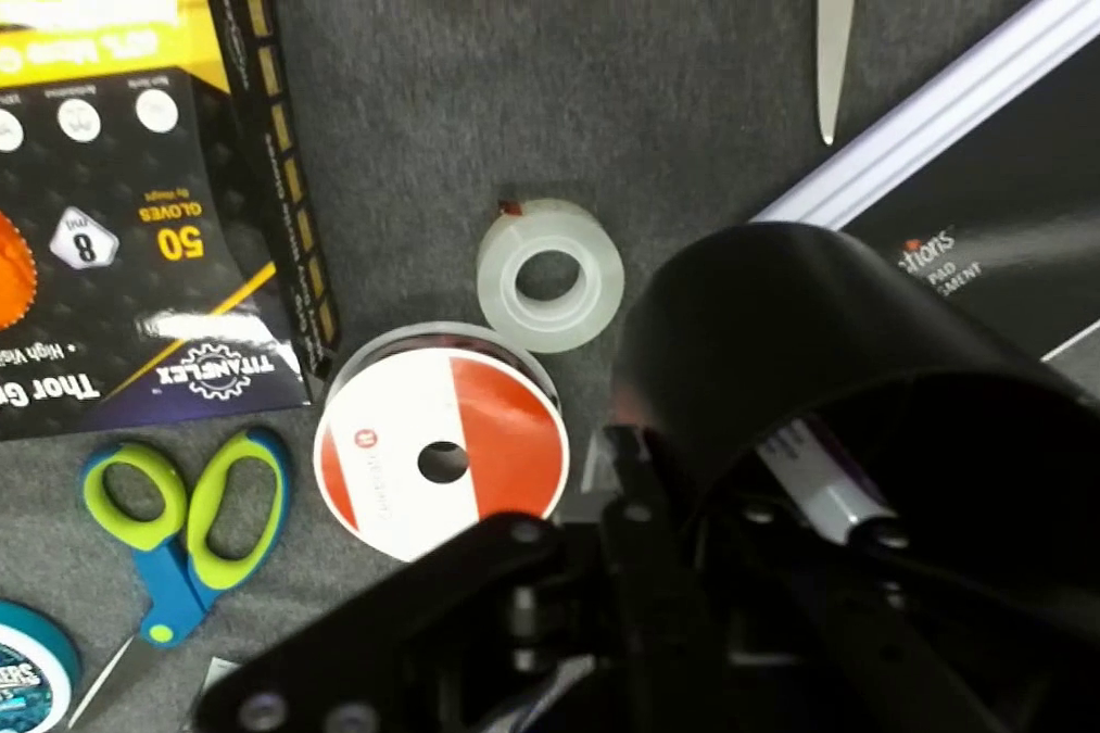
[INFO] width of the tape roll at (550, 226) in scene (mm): 54
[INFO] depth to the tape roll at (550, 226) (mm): 288
